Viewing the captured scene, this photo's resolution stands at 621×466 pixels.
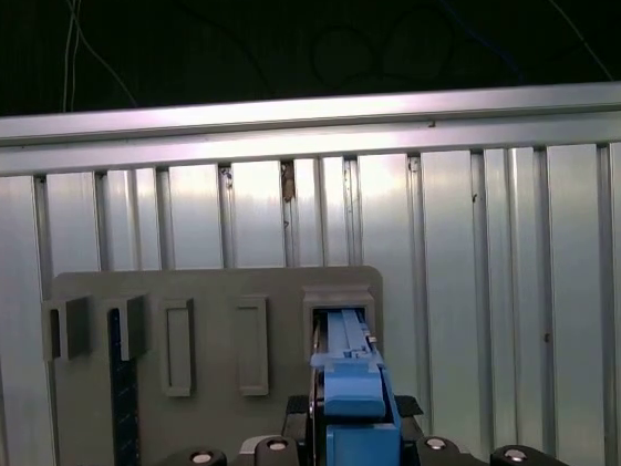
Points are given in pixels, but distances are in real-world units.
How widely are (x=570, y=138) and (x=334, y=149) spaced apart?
149 millimetres

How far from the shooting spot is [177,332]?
26.6 cm

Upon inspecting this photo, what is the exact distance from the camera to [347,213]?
0.282 m

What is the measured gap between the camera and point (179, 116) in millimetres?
281

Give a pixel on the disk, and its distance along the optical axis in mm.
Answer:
(345, 352), 156 mm

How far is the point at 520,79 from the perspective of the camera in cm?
106.7

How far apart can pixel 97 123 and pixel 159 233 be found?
3.13 inches

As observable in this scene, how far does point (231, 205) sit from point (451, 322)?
0.160m

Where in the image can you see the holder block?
(213, 286)

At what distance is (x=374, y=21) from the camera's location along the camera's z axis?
1.080 m

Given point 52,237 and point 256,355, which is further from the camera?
point 52,237

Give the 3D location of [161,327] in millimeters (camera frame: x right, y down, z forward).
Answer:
(-91, 57, 266)

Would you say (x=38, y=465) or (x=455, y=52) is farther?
(x=455, y=52)

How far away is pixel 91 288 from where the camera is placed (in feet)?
0.908

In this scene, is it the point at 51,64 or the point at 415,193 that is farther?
the point at 51,64

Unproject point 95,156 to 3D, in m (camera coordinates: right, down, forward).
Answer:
(-0.137, -0.049, 0.284)

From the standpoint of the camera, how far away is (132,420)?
0.876 ft

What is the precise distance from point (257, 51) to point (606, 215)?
976mm

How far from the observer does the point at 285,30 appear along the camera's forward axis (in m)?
1.088
